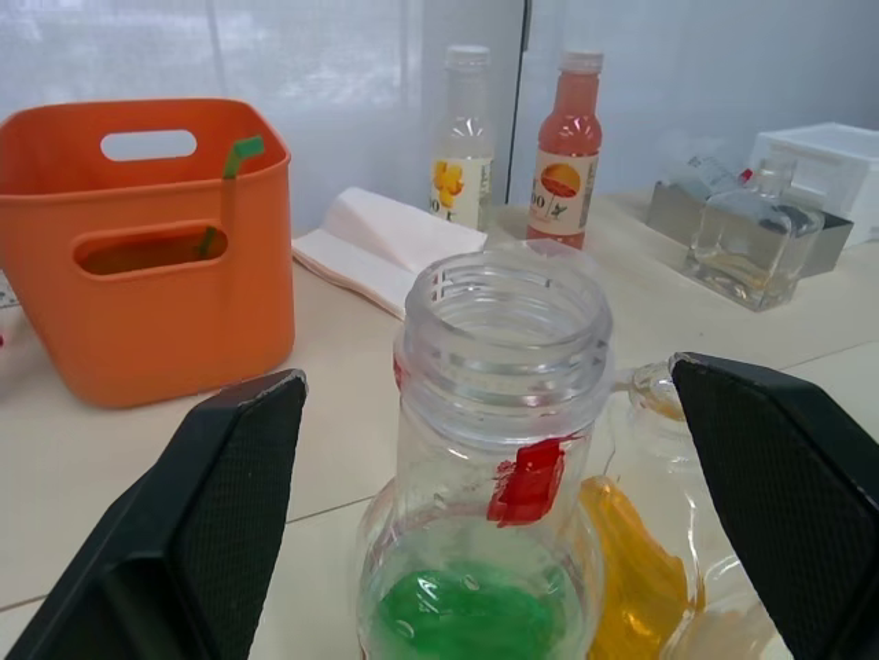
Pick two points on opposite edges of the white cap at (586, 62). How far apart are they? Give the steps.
Real span ~ 3.6 cm
Edges: (562, 62), (602, 62)
Span in the image = 602 - 562 = 40 px
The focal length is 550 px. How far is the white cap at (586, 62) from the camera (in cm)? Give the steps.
Depth = focal length * real span / span in the image = 550 * 3.6 / 40 = 49.5 cm
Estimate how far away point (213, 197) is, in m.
0.30
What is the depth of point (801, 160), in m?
0.62
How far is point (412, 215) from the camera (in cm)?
54.2
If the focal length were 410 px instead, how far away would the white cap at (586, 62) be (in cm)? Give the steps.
Depth = focal length * real span / span in the image = 410 * 3.6 / 40 = 36.9 cm
